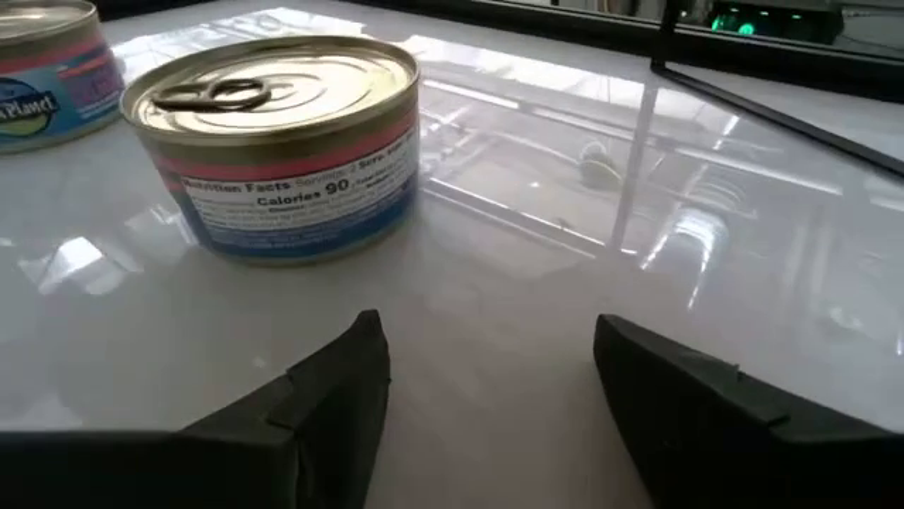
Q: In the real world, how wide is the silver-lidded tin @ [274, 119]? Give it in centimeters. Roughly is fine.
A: 7 centimetres.
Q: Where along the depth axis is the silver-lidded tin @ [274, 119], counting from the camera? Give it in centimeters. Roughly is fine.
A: 11 centimetres.
